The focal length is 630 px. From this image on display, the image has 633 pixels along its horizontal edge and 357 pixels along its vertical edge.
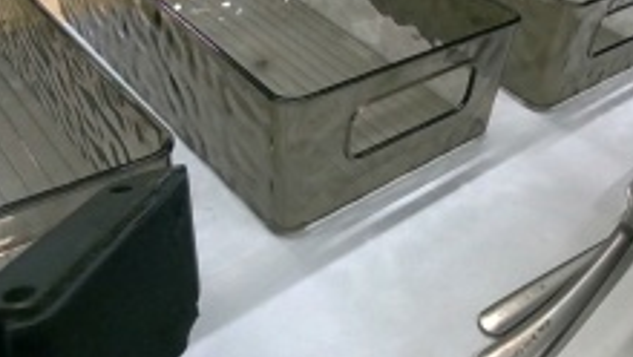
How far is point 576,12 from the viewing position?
0.337m

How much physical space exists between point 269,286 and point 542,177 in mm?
163

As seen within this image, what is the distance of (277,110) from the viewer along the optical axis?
246 mm

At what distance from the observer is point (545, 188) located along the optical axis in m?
0.326

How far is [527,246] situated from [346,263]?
0.089 meters

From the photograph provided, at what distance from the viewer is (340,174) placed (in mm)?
289

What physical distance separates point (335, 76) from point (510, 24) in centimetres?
12.5

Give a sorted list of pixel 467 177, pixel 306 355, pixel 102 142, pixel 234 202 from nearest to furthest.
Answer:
pixel 306 355 < pixel 102 142 < pixel 234 202 < pixel 467 177

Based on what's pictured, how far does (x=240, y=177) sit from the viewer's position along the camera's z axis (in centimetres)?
29.8

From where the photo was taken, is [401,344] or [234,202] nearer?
[401,344]

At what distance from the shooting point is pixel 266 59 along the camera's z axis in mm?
404

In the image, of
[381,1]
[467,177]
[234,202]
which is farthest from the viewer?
[381,1]

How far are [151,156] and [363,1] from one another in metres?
0.241

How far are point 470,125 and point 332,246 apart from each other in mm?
110

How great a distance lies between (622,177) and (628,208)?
46 mm

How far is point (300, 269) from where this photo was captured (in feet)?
0.917

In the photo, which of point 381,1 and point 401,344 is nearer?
point 401,344

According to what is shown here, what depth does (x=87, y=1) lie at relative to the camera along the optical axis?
14.95 inches

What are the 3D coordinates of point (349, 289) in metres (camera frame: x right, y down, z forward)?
(0.015, 0.047, 0.272)

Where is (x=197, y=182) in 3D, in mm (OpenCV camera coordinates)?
(-57, 2, 319)

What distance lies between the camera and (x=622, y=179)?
335mm

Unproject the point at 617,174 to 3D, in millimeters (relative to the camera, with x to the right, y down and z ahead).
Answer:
(173, -2, 339)
